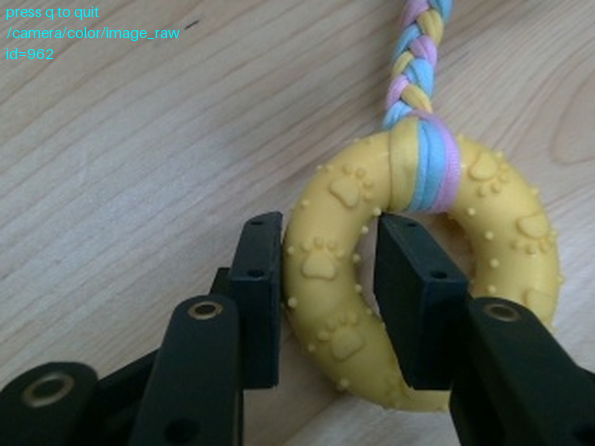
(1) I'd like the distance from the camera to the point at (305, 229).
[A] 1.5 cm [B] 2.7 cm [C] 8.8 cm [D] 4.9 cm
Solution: [C]
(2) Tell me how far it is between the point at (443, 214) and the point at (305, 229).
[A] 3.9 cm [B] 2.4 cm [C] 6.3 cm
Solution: [A]
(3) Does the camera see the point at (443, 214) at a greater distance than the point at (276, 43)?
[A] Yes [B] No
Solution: [B]
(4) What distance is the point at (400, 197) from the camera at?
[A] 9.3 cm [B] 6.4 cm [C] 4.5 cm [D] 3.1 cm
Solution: [A]
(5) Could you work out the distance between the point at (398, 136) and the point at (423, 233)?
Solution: 2.2 cm
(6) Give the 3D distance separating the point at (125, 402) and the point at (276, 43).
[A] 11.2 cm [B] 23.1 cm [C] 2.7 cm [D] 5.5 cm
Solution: [A]
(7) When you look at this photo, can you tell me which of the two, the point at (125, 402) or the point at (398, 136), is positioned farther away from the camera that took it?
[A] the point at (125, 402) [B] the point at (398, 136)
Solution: [B]
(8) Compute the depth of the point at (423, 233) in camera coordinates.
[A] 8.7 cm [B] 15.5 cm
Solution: [A]
